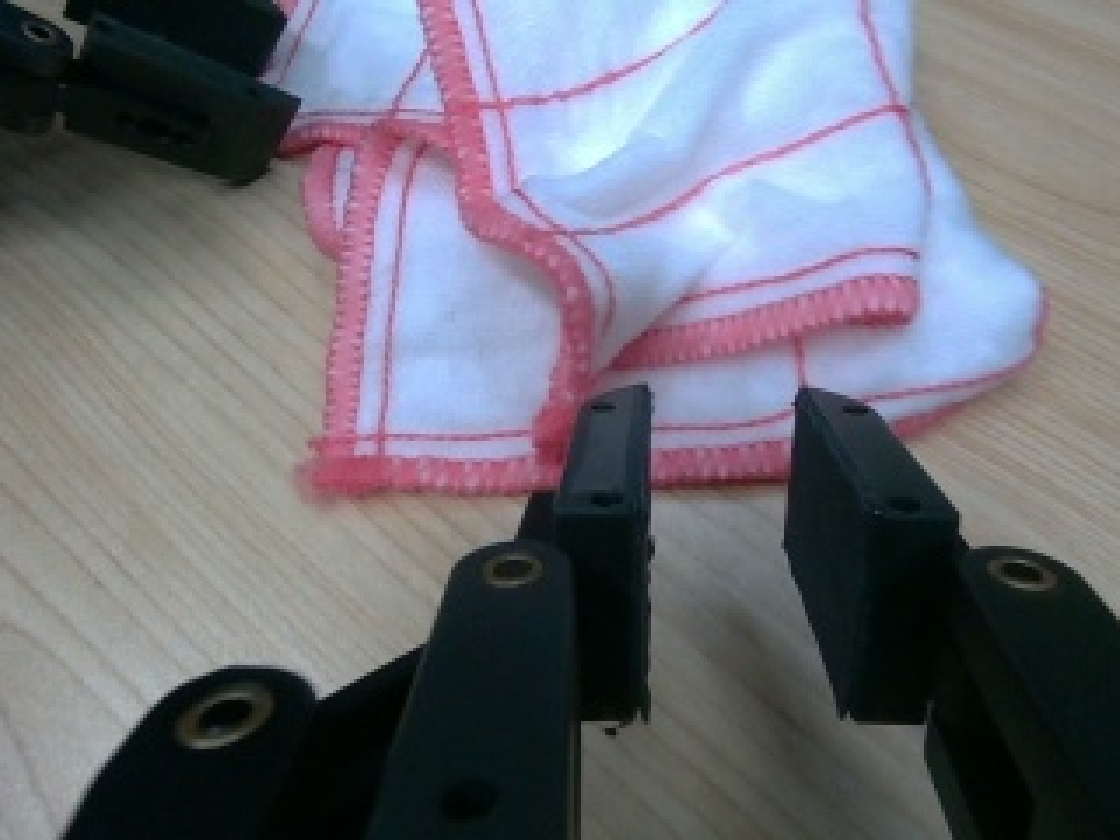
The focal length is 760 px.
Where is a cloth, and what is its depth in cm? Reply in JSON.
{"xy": [635, 190], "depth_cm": 14.5}
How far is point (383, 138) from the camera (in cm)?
15.4
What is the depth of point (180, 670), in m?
0.124
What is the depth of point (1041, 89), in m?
0.197
